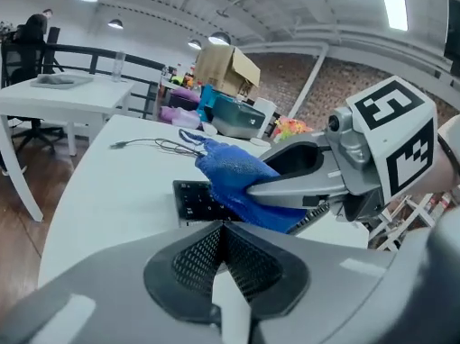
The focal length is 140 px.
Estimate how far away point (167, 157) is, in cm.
27.3
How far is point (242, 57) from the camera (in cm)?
75.2
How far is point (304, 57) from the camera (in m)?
2.030
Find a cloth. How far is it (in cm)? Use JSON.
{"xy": [237, 173], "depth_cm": 13.4}
